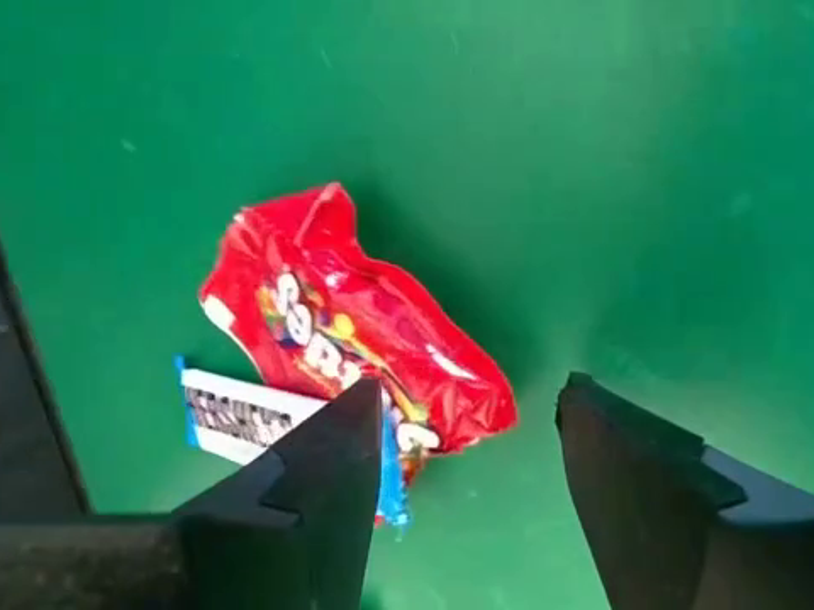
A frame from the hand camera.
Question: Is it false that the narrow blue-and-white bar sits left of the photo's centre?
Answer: no

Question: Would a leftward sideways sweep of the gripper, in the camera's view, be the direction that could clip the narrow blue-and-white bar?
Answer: yes

